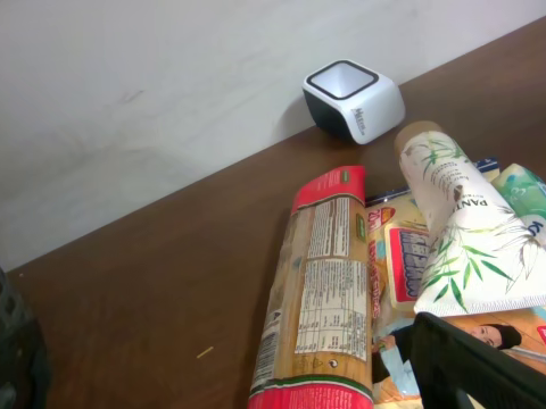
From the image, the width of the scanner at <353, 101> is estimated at 12.0 centimetres.
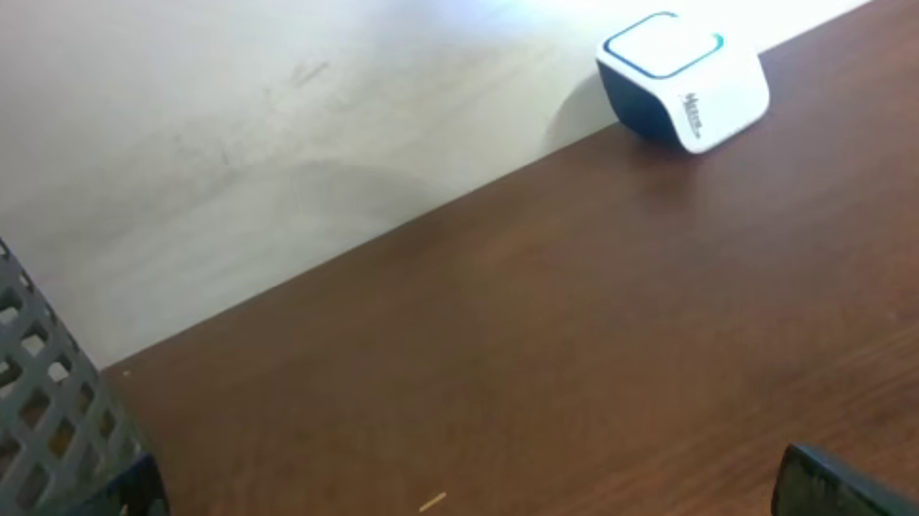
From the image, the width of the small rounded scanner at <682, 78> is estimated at 11.4 centimetres.
